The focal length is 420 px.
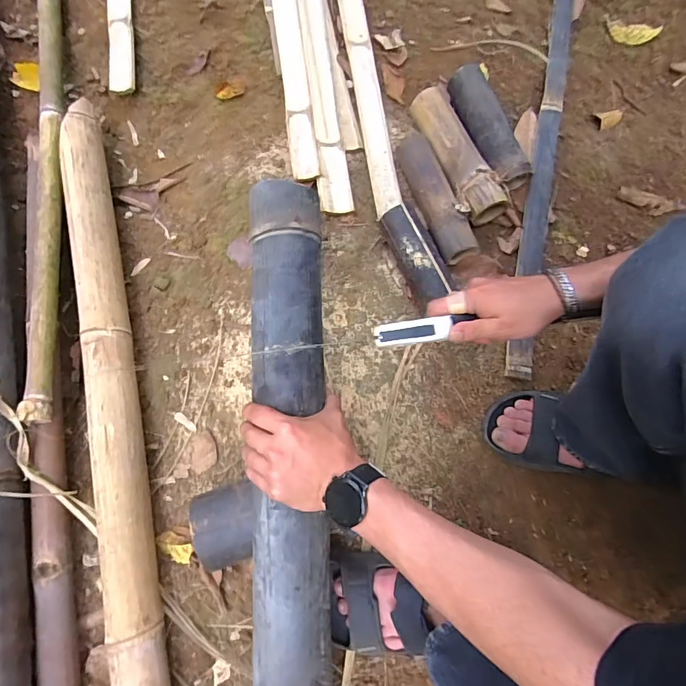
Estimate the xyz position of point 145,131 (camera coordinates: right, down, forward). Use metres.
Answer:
(-0.355, -0.380, 0.763)

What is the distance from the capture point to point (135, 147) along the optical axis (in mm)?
756

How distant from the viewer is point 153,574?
535 mm

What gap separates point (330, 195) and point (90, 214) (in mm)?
370

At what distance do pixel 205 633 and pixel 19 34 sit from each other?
1.09 meters

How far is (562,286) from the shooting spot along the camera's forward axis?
0.42 m

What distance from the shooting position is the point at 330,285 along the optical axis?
690 mm

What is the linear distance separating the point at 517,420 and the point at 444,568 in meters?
0.33

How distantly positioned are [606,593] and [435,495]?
23.9 centimetres

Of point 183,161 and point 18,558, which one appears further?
point 183,161

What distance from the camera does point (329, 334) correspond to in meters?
0.66

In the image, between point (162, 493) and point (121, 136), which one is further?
point (121, 136)

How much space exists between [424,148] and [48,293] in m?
0.62

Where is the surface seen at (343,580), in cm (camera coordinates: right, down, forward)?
(0.0, 28.7, 51.3)

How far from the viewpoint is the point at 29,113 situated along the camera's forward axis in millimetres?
777

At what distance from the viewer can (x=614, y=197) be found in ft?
2.42

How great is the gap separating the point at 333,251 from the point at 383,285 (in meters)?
0.10

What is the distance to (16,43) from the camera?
31.64 inches

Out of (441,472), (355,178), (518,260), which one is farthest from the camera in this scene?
(355,178)

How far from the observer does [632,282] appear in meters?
0.27

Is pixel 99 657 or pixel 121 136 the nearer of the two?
pixel 99 657

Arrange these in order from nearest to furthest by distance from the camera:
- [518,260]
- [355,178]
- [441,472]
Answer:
[441,472] < [518,260] < [355,178]

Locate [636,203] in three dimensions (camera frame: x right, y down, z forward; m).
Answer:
(0.503, -0.239, 0.729)
